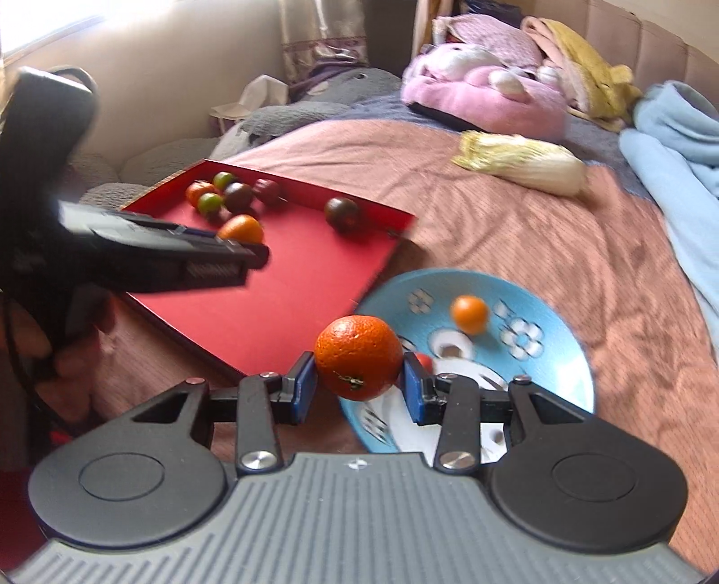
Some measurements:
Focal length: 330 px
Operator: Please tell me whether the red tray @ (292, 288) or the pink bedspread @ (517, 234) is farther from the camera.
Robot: the pink bedspread
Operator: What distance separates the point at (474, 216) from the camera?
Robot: 40.1 cm
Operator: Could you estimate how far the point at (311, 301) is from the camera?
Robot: 29.7 cm
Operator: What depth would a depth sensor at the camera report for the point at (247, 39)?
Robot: 117.6 cm
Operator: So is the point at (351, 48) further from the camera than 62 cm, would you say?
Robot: yes
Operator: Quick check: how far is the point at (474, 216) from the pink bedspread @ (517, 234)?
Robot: 6.0 cm
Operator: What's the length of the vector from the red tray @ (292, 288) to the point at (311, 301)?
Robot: 2.5 cm
